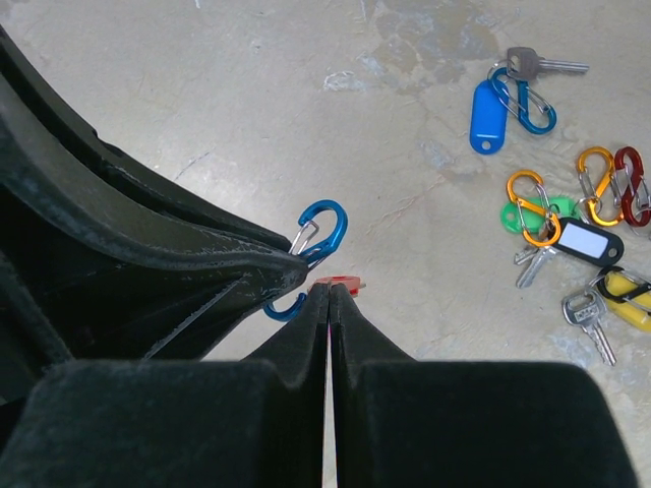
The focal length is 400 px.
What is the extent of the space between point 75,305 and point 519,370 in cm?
8.4

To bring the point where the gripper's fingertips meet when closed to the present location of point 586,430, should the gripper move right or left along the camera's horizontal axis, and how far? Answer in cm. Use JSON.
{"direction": "right", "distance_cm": 2.1}

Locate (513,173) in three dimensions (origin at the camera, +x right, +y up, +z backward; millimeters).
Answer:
(118, 50, -260)

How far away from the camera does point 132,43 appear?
27.6 centimetres

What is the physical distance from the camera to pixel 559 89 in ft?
0.841

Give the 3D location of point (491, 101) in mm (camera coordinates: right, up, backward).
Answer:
(104, 96, -257)

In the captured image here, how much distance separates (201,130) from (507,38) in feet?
0.696

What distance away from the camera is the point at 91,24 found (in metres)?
0.278

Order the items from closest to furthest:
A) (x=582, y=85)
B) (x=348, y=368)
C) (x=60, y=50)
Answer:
(x=348, y=368)
(x=582, y=85)
(x=60, y=50)

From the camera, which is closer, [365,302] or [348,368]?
[348,368]

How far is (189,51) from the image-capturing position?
27.3 centimetres

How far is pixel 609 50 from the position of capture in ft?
0.832

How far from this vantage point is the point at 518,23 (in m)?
0.257

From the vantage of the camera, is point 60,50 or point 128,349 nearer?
point 128,349

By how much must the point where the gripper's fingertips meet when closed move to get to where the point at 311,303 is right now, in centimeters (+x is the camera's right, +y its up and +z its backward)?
(-0.5, 0.0, 3.0)

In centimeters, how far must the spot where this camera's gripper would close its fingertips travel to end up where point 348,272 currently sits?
12.0

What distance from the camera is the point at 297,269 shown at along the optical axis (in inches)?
5.79

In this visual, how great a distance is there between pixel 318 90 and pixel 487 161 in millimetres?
121

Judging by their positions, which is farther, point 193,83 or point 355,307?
point 193,83

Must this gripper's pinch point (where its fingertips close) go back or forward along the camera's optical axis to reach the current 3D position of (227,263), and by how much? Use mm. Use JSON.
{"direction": "back", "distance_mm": 41}

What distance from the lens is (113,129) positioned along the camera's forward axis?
0.278 meters

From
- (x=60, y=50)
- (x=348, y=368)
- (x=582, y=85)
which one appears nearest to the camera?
(x=348, y=368)

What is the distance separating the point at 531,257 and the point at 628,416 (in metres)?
0.122

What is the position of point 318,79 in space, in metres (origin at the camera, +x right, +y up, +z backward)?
(-0.009, 0.114, -0.268)

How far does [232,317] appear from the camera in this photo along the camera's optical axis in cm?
13.6

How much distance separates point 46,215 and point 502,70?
27.3 centimetres
